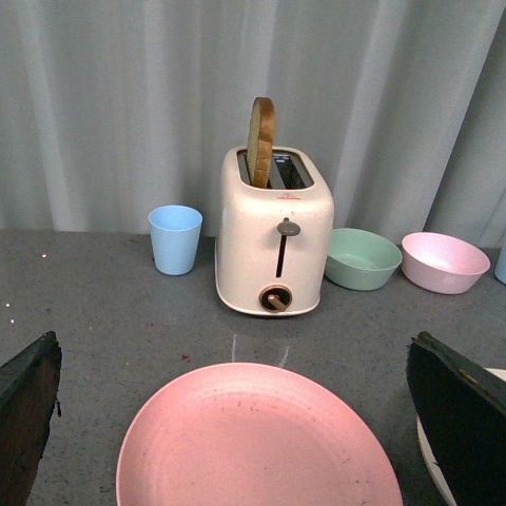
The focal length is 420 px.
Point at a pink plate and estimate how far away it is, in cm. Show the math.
Position in the image: (235, 432)
Edge pixels: (125, 434), (372, 434)
Size in the image = 372 − 125 = 247 px
Physical size ≈ 22.4 cm
Distance from the camera = focal length × physical size ÷ size in the image = 420 × 22.4 ÷ 247 = 38.1 cm
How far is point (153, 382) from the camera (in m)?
0.458
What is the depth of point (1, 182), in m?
0.707
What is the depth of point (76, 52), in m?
0.596
